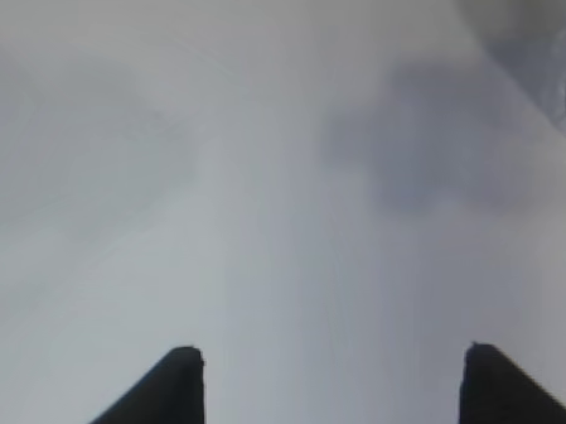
[request] depth of the surface at [458, 234]
I need it in cm. Roughly is fine.
[reply] 26 cm
[request] Camera distance of the surface at [158, 80]? I need it in cm. Roughly is fine.
[reply] 26 cm
[request] What is the direct line distance between the surface at [354, 10] and the surface at [3, 25]? I need it in cm. Roughly is fine.
[reply] 14 cm
[request] Say whether the surface at [354, 10] is located less than 45 cm from the camera that shot this.
[reply] yes
